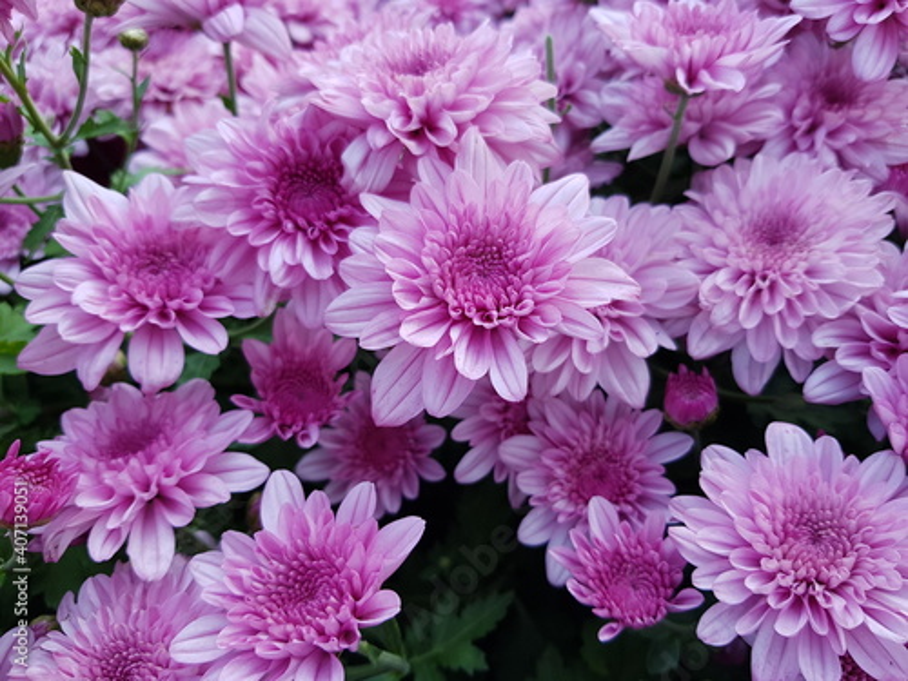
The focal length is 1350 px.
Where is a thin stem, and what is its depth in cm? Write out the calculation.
Position in the image: (80, 82)
Opposite edges: (66, 144), (91, 17)
Span in pixels = √((91 - 66)² + (144 - 17)²) = 129 px
Real span ≈ 3.4 cm
Depth = focal length · real span / span in pixels = 1350 · 3.4 / 129 = 35.6 cm
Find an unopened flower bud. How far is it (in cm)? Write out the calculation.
Position in the image: (690, 398)
Opposite edges: (689, 429), (690, 371)
Span in pixels = √((690 - 689)² + (429 - 371)²) = 58 px
Real span ≈ 1.4 cm
Depth = focal length · real span / span in pixels = 1350 · 1.4 / 58 = 32.6 cm
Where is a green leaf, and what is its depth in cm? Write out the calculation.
Position in the image: (104, 126)
Opposite edges: (78, 129), (131, 126)
Span in pixels = √((131 - 78)² + (129 - 126)²) = 53 px
Real span ≈ 1.5 cm
Depth = focal length · real span / span in pixels = 1350 · 1.5 / 53 = 38.2 cm
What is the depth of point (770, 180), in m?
0.35
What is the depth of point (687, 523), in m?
0.30
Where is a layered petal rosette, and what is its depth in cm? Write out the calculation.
Position in the image: (474, 280)
Opposite edges: (373, 349), (587, 197)
Span in pixels = √((587 - 373)² + (349 - 197)²) = 262 px
Real span ≈ 5.9 cm
Depth = focal length · real span / span in pixels = 1350 · 5.9 / 262 = 30.4 cm
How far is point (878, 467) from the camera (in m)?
0.31
